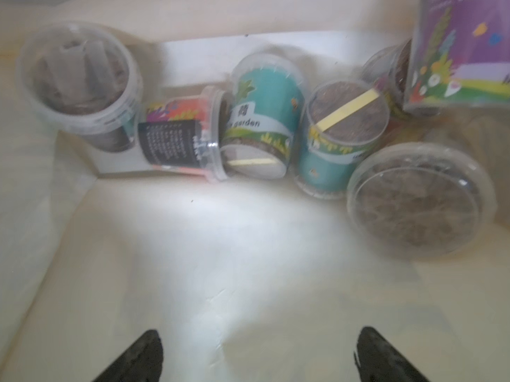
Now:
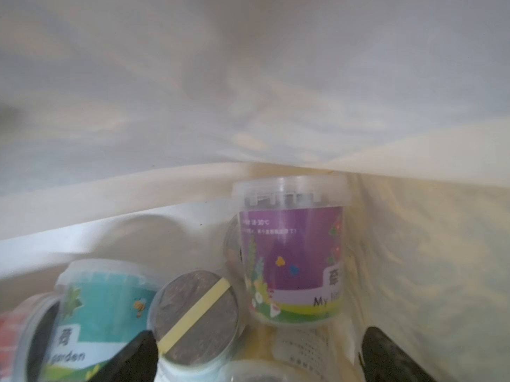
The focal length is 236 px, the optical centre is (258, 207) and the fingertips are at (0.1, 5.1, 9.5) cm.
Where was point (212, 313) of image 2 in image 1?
[362, 113]
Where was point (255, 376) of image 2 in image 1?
[410, 153]
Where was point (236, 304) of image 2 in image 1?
[384, 109]
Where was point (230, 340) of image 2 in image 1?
[377, 134]
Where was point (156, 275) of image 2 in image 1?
[307, 83]
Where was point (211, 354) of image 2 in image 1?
[361, 141]
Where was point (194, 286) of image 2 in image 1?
[344, 92]
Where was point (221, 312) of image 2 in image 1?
[370, 113]
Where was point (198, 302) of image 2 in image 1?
[349, 103]
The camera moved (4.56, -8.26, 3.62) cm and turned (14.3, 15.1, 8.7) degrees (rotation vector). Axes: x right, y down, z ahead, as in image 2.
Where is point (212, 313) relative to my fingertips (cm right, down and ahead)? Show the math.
In image 1: (362, 113)
Lens distortion: small, but non-square pixels can throw off triangulation
Estimated depth ≈ 14.0 cm
Right of the camera ≈ -2.7 cm
Down from the camera ≈ 5.9 cm
From the fingertips = (right, down, depth) - fingertips = (-2.7, 5.9, 14.0) - (0.1, 5.1, 9.5) = (-2.8, 0.8, 4.5) cm
Would the fingertips close on that exact spot? no
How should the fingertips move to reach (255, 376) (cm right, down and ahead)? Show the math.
In image 1: (410, 153)
Lens distortion: small, but non-square pixels can throw off triangulation
Estimated depth ≈ 11.9 cm
Right of the camera ≈ -0.2 cm
Down from the camera ≈ 8.0 cm
From the fingertips = (right, down, depth) - fingertips = (-0.2, 8.0, 11.9) - (0.1, 5.1, 9.5) = (-0.3, 2.9, 2.4) cm
Would the fingertips close on that exact spot? no
